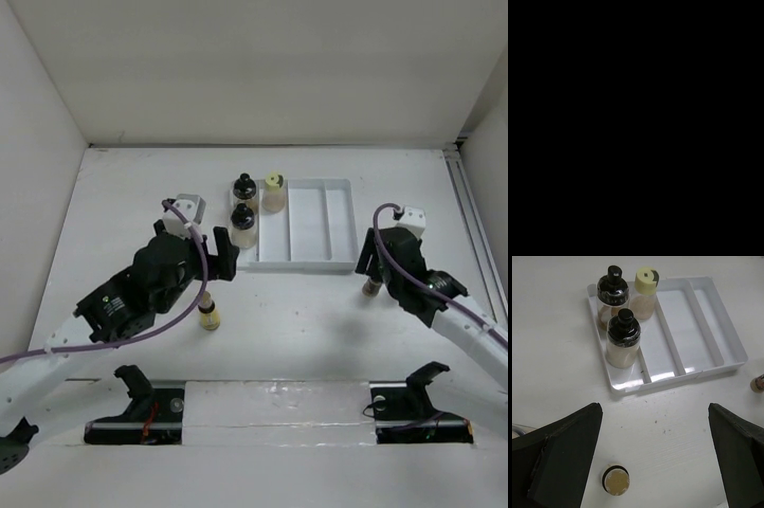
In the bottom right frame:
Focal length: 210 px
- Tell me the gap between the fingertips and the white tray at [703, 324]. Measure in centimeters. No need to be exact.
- 43 centimetres
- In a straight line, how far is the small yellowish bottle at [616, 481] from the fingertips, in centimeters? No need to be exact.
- 13 centimetres
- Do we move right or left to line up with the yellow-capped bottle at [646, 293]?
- Left
